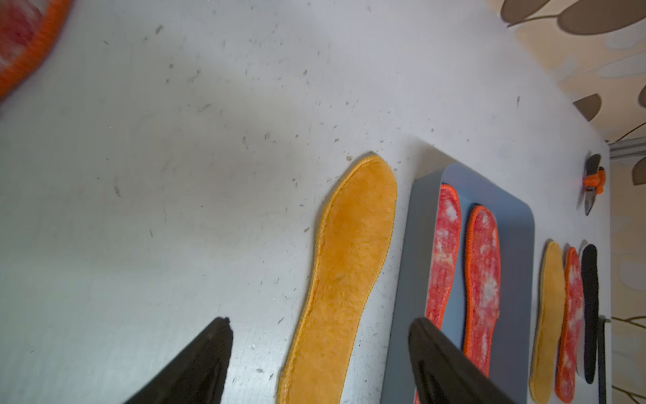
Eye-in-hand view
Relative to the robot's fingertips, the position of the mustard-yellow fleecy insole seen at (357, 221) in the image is higher.
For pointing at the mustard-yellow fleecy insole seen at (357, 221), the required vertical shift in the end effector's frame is down.
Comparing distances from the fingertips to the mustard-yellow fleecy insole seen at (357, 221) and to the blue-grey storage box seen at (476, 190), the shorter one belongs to the mustard-yellow fleecy insole.
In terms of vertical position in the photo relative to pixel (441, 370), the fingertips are further up.
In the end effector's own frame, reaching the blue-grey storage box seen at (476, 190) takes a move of 18.9 cm right, 2.5 cm down and 18.8 cm forward.
